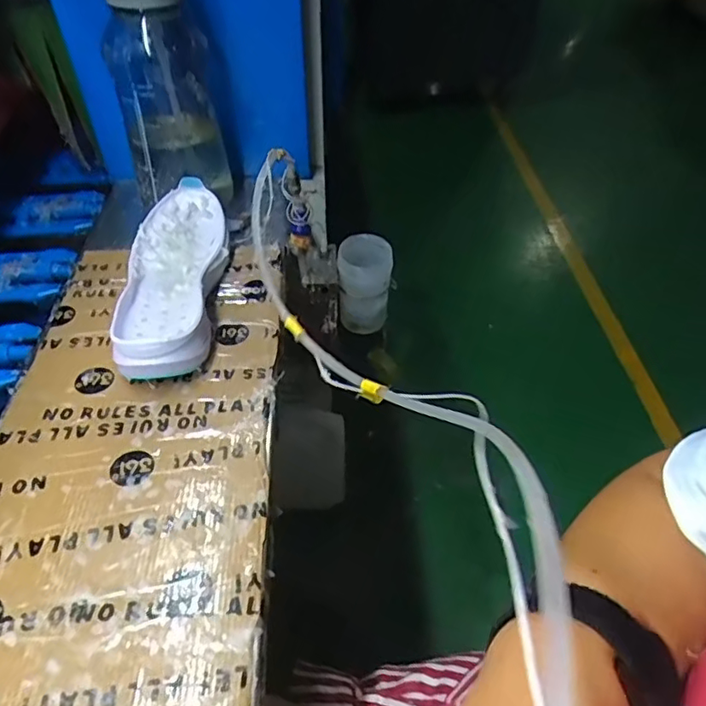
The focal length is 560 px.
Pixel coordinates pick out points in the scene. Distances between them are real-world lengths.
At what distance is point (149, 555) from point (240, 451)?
10.5 cm

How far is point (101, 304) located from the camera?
603 millimetres

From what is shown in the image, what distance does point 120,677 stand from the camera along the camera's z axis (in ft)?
1.163

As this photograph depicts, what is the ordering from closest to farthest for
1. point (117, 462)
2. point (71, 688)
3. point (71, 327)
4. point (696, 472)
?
1. point (696, 472)
2. point (71, 688)
3. point (117, 462)
4. point (71, 327)

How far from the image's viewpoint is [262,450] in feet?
1.556

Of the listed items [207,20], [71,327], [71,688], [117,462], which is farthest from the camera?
[207,20]

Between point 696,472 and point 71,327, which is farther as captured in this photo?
point 71,327

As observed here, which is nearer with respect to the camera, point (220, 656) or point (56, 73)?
point (220, 656)

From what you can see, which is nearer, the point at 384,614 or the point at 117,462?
the point at 117,462

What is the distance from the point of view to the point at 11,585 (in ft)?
1.292

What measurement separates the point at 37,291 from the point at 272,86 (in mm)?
388

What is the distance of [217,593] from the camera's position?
39.1 cm

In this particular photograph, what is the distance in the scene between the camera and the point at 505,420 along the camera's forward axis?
6.838 feet

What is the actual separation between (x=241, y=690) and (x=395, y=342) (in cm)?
166.4

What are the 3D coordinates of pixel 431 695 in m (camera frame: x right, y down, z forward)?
(0.072, 0.313, 0.516)

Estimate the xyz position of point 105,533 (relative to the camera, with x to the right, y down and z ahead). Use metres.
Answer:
(-0.184, 0.134, 0.420)

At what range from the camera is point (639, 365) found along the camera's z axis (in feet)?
5.970

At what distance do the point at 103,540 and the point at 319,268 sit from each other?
1.500ft

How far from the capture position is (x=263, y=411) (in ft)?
1.659

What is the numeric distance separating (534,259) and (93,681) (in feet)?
7.694

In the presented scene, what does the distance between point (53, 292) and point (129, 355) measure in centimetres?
26.1

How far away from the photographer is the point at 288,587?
3.935 feet

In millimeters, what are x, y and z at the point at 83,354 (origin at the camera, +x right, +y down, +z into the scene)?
(-263, 1, 551)
